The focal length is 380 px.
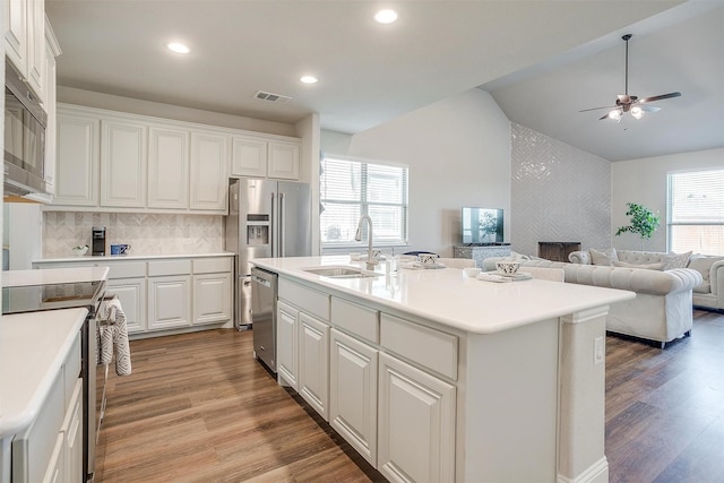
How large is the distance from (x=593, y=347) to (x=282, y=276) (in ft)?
6.41

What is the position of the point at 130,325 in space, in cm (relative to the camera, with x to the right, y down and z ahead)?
(-236, 86, 384)

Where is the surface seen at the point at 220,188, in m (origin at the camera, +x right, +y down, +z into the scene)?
(-1.71, -0.64, 4.52)

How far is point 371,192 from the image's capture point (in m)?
6.30

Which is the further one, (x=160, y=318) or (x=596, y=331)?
(x=160, y=318)

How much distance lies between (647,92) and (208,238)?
7.18 m

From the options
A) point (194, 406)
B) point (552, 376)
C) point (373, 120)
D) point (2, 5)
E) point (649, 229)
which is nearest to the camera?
point (2, 5)

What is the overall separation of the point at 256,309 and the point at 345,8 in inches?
94.0

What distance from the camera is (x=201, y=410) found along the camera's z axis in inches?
98.0

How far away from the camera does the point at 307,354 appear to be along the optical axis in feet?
7.69

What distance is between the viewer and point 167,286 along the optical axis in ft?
13.2

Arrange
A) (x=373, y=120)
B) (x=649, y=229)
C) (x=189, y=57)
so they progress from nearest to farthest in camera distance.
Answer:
1. (x=189, y=57)
2. (x=373, y=120)
3. (x=649, y=229)

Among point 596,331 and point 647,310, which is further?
point 647,310

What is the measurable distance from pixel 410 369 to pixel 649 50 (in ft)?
21.3

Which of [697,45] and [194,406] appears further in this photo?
[697,45]

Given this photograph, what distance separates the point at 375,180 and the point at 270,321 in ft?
12.7

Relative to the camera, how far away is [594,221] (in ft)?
28.5

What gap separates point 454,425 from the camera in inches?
52.1

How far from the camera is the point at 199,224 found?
470cm

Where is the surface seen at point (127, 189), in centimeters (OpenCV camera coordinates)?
(-250, -55, 400)

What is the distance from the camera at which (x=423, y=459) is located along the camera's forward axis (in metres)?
1.44

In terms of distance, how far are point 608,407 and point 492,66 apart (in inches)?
112

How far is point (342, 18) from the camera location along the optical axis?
8.54 ft
